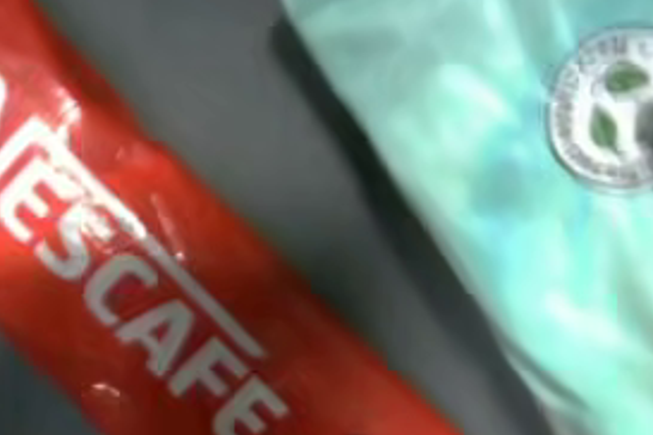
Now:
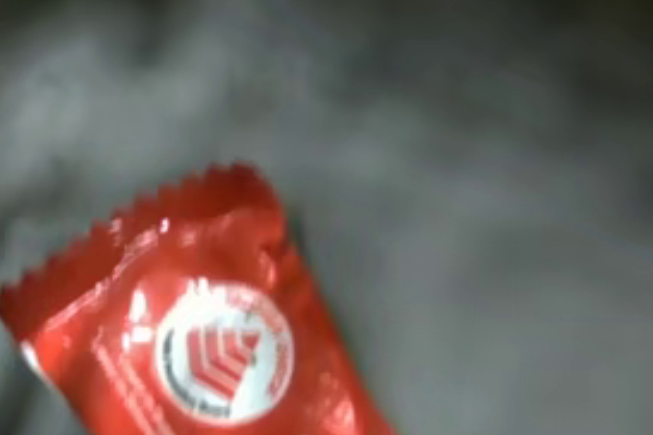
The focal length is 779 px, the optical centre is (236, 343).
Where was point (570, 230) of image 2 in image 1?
out of view
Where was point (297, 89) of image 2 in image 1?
out of view
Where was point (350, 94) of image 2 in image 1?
out of view
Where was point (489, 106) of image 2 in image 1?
out of view
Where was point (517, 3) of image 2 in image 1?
out of view
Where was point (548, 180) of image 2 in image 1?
out of view
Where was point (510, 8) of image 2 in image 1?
out of view
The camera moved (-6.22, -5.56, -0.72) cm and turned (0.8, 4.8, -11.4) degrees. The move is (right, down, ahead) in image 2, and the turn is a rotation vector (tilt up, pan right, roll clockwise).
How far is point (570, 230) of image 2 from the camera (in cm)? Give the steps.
Match in image 1: out of view, so can't triangulate
Depth ≈ 9.2 cm
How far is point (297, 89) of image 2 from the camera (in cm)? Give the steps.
Match in image 1: out of view, so can't triangulate
Depth ≈ 9.0 cm
